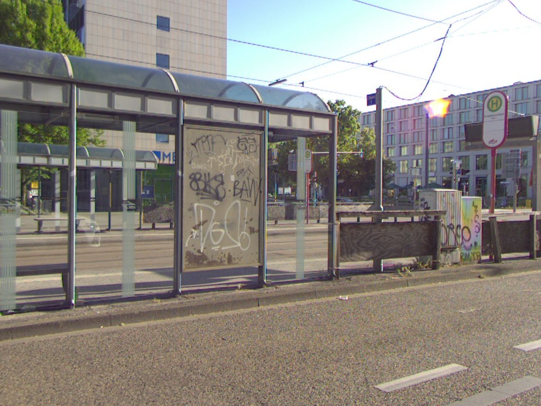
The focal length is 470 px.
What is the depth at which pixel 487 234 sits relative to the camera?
10.8 metres

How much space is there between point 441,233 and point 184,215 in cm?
566

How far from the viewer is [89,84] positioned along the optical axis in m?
5.28

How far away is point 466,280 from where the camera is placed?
27.4 feet

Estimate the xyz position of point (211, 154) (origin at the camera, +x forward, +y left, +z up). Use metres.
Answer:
(6.30, 0.81, 0.62)

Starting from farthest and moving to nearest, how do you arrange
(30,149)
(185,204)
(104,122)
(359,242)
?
(30,149)
(359,242)
(104,122)
(185,204)

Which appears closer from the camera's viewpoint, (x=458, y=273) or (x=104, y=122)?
(x=104, y=122)

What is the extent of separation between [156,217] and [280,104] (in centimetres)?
1270

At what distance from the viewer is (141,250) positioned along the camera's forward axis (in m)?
11.4

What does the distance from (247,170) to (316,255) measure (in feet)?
13.8

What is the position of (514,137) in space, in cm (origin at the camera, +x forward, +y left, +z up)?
(1227, -584, 154)

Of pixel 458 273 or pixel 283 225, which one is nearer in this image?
pixel 458 273

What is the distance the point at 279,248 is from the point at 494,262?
5.07m

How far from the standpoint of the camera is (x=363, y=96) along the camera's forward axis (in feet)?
29.1

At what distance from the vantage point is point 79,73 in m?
5.19

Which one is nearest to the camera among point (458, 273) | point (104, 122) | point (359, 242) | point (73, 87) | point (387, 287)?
point (73, 87)

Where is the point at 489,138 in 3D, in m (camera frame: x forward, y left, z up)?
(10.88, -4.68, 1.35)

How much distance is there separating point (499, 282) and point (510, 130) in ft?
17.6

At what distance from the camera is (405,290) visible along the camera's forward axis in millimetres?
7291

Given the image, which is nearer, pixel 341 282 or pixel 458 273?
pixel 341 282

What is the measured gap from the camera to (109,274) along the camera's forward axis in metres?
7.10

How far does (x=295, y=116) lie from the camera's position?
7216 millimetres

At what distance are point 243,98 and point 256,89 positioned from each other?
0.37 metres
